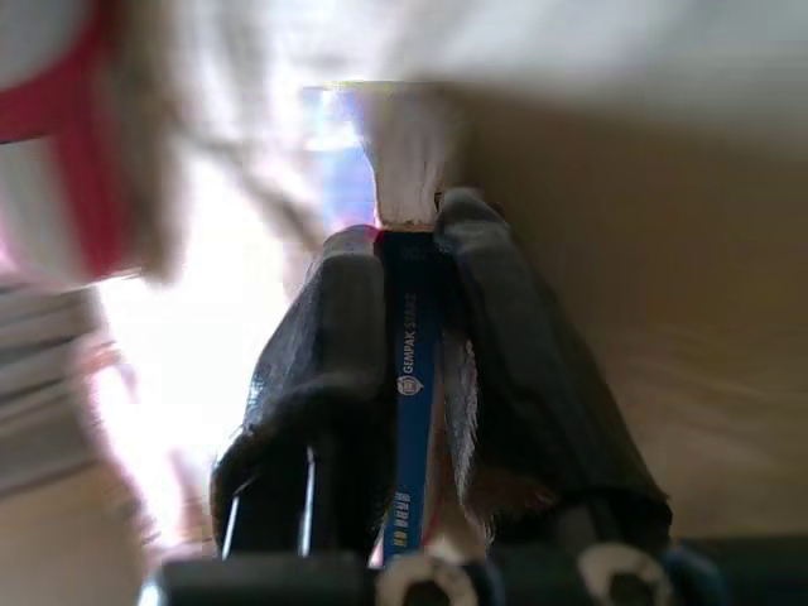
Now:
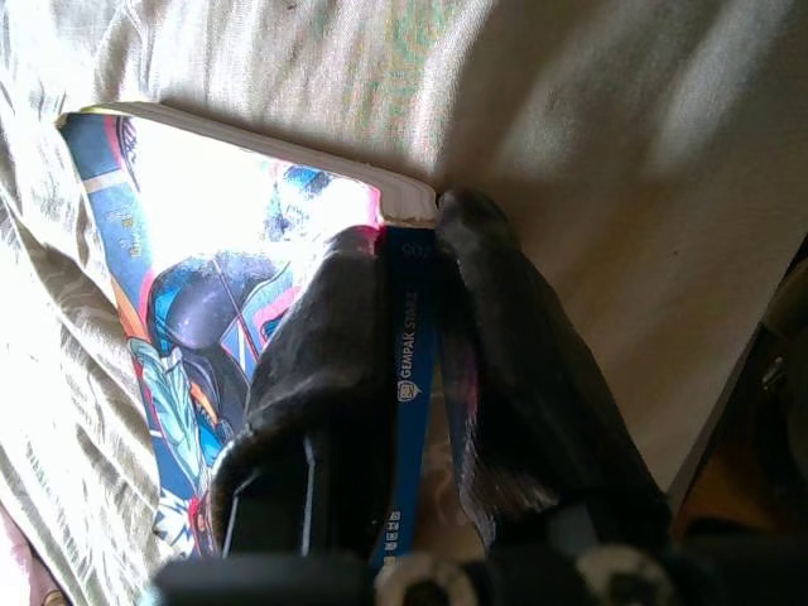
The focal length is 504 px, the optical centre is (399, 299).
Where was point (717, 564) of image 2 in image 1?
on the gripper
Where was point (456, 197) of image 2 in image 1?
on the gripper
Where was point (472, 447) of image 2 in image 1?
on the gripper
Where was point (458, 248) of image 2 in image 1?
on the gripper
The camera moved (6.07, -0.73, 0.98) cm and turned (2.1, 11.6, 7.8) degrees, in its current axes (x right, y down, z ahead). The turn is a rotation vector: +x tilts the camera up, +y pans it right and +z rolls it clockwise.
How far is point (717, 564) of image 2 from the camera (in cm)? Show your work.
Match in image 1: it moves with the camera, so can't triangulate
Depth by eye ≈ 5.5 cm
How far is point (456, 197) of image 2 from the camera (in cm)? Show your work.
Match in image 1: it moves with the camera, so can't triangulate
Depth by eye ≈ 9.9 cm
